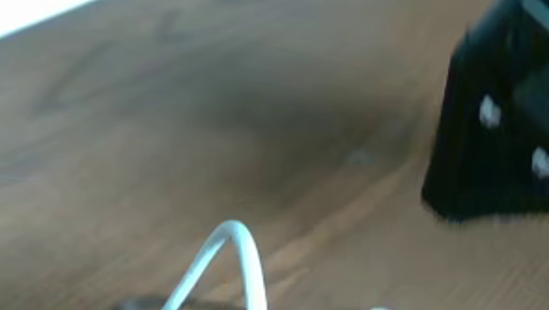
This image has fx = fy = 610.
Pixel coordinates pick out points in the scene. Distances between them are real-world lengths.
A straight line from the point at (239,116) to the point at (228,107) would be 0.5 in long.
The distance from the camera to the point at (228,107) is 19.9 in.
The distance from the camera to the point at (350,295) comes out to 15.6 in.
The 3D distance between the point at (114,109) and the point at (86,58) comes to 2.8 in.
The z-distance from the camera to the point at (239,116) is 19.7 in.
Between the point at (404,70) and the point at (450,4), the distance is 5.5 in.
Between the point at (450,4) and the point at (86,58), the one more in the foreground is the point at (86,58).
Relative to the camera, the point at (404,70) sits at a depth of 22.3 in.
